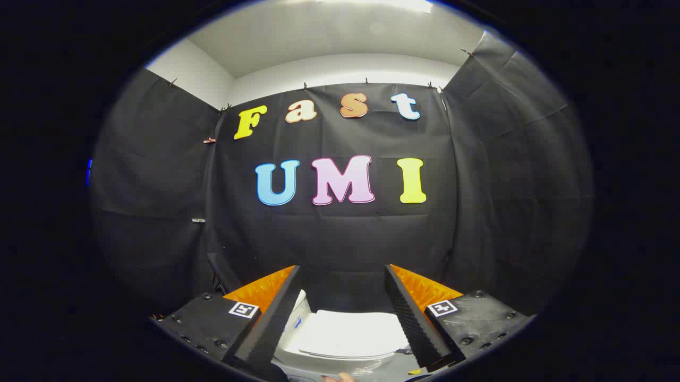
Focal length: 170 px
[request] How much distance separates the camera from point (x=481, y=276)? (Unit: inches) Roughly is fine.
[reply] roughly 25 inches
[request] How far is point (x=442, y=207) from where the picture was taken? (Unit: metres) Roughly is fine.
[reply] roughly 0.93 metres
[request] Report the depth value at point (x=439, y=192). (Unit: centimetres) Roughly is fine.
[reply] roughly 94 centimetres
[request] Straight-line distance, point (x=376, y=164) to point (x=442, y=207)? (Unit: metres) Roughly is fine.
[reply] roughly 0.50 metres
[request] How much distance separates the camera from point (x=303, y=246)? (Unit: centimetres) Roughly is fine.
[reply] roughly 94 centimetres
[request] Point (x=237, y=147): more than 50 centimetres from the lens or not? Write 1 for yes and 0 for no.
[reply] 1
